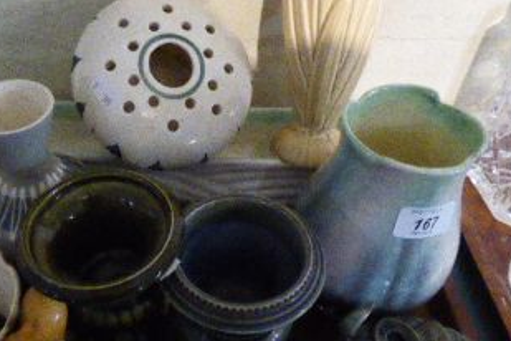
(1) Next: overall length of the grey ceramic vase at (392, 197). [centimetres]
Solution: 14.9
